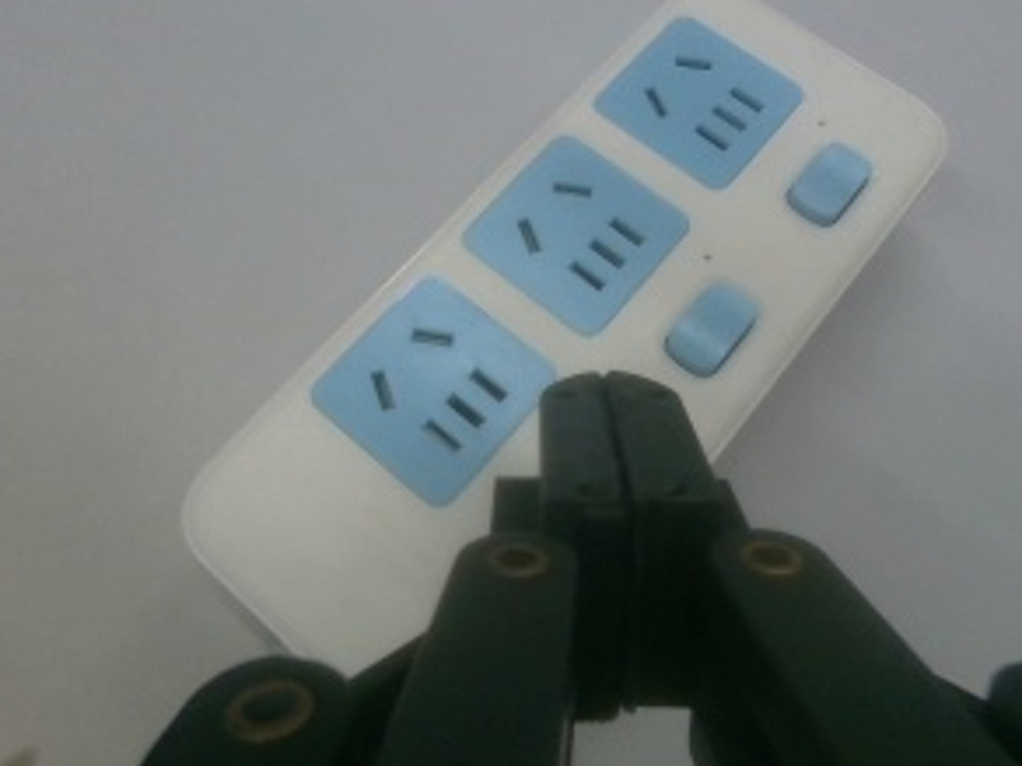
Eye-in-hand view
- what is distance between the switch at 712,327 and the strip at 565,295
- 3 cm.
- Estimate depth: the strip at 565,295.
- 15 cm.
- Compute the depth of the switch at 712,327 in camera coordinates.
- 14 cm.
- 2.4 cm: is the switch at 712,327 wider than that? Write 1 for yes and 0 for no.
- 0
